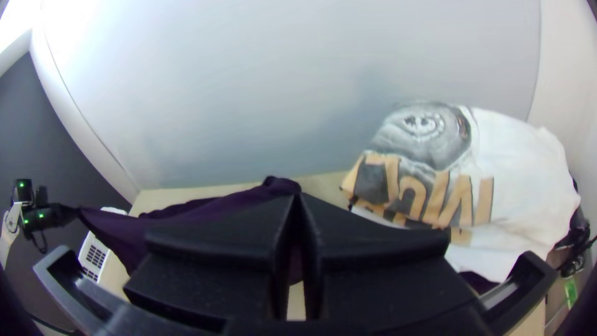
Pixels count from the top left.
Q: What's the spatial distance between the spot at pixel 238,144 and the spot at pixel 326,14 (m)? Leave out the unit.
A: 0.442
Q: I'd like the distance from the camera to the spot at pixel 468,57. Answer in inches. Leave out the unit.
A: 13.9
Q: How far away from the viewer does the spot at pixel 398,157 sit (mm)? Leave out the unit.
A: 224
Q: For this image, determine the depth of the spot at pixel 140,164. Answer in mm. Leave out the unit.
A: 839
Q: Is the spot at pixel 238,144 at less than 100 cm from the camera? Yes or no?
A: yes
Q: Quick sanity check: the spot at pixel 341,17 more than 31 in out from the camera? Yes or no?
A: no
